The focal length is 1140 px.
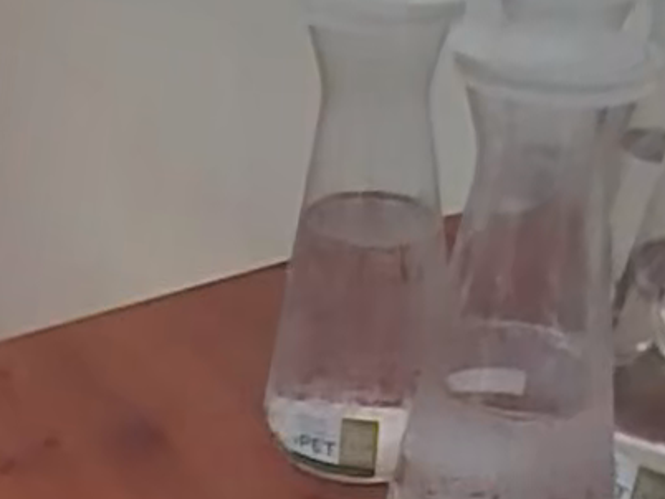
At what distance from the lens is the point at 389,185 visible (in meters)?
0.58

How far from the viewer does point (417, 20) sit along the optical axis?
47.5 centimetres

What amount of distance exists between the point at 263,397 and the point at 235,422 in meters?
0.02

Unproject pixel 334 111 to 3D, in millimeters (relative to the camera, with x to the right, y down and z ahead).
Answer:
(1, -67, 552)

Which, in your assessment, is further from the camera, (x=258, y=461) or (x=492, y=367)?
(x=258, y=461)

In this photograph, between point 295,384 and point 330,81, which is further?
point 295,384

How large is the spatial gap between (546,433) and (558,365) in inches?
1.25

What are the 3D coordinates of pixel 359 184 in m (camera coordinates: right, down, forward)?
(0.014, -0.034, 0.592)

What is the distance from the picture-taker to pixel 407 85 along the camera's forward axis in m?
0.50

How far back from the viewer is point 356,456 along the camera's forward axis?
1.821ft

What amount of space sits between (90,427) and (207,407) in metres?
0.06

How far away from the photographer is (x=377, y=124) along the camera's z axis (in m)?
0.54

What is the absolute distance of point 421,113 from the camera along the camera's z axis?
521mm

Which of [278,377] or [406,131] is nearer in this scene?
[406,131]

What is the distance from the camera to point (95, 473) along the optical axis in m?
0.56

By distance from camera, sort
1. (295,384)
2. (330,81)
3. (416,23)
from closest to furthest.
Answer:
1. (416,23)
2. (330,81)
3. (295,384)

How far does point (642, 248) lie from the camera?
55.7cm

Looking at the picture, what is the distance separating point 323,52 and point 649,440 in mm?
270

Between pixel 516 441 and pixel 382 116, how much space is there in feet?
0.53

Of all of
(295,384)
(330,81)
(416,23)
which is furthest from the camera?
(295,384)

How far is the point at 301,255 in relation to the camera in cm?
56.9

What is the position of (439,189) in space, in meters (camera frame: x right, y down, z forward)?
(0.053, -0.030, 0.575)

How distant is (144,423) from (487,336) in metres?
0.19
